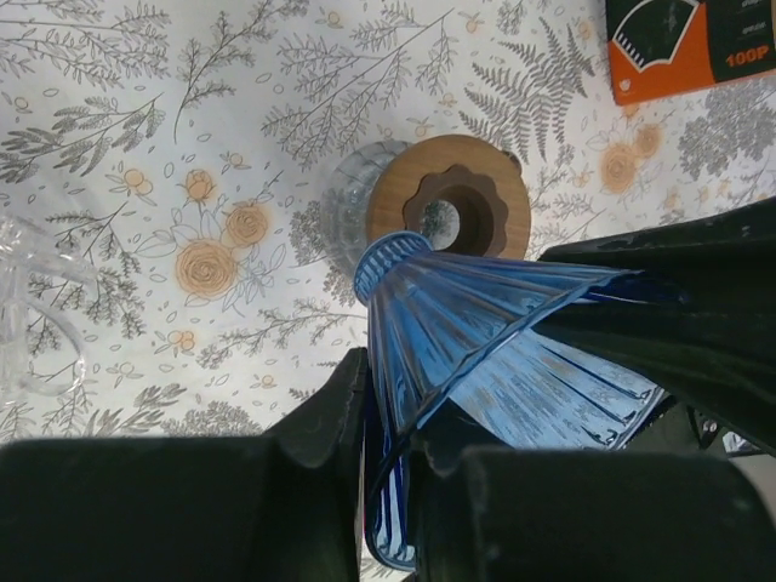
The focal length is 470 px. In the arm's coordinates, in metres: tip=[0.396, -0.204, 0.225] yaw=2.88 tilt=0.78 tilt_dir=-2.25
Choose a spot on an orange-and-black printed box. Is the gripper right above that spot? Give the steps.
Orange-and-black printed box: at (672, 47)
Where the gripper would land: (278, 276)
Error right in the image ≈ 0.285 m
Error up in the image ≈ 0.173 m
Image right, in the arm's axes = (cos(yaw), sin(yaw)) = (cos(2.88), sin(2.88)) = (-0.966, 0.259)
Image up, in the arm's axes = (-sin(yaw), cos(yaw)) = (-0.259, -0.966)
Move = error right × image right + error up × image up = 0.285 × (-0.966, 0.259) + 0.173 × (-0.259, -0.966) = (-0.320, -0.093) m
Goal = tip + move = (0.396, -0.204) + (-0.320, -0.093) = (0.076, -0.297) m
Distance to move = √((-0.320)² + (-0.093)²) = 0.333 m
Lined up (within 0.02 m)? 0.333 ≥ 0.02, so no
